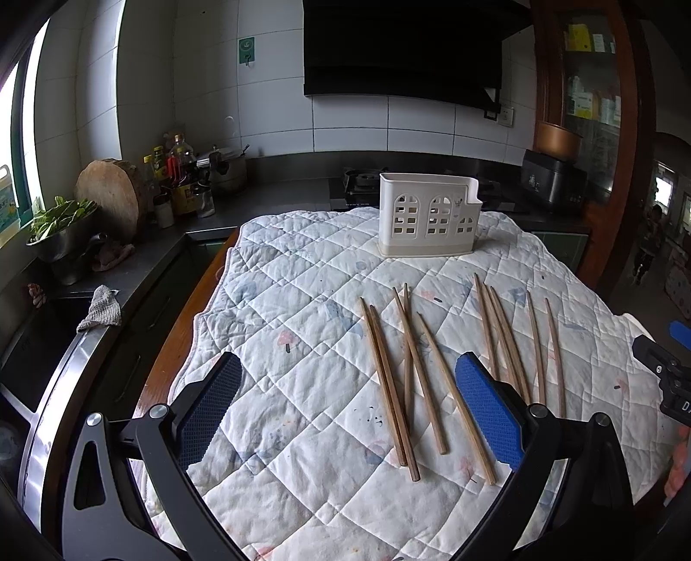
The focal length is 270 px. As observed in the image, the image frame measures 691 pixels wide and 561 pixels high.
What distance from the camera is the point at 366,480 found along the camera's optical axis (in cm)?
17.8

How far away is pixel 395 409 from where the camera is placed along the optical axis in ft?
0.76

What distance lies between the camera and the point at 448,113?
100.5cm

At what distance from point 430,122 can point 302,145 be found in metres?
0.60

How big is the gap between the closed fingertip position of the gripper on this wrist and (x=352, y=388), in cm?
15.2

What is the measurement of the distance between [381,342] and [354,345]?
0.105 ft

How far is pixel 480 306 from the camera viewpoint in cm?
35.8

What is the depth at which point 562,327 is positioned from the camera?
1.022ft

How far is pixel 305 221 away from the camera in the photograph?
24.64 inches

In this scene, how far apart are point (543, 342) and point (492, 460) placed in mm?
200

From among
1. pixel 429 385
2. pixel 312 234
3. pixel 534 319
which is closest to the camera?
pixel 429 385

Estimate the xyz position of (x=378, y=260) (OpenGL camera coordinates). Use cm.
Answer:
(5.3, 3.5, -47.4)

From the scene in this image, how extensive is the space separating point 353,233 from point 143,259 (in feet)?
1.82

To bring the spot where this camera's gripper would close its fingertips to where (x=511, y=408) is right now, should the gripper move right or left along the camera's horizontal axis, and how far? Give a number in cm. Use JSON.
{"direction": "right", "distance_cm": 5.2}

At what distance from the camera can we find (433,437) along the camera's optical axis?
0.683 feet

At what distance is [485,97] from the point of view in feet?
2.95

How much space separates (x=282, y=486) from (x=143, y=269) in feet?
1.94

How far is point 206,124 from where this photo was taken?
36.79 inches

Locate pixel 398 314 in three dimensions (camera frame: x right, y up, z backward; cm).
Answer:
(6.8, -4.7, -35.4)

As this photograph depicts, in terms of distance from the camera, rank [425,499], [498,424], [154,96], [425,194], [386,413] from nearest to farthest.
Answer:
[498,424] → [425,499] → [386,413] → [425,194] → [154,96]

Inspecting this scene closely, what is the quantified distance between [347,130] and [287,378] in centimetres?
108.8

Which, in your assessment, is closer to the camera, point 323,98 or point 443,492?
point 443,492

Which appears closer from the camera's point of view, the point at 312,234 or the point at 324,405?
the point at 324,405

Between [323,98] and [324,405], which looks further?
[323,98]

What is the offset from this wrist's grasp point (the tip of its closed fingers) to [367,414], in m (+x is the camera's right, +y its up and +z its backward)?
(0.018, -0.095, -0.103)

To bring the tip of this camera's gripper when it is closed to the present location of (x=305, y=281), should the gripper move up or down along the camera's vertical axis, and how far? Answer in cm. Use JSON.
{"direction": "up", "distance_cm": 3.2}

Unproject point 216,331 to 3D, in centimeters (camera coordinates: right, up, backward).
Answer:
(-17.5, -6.9, -31.7)
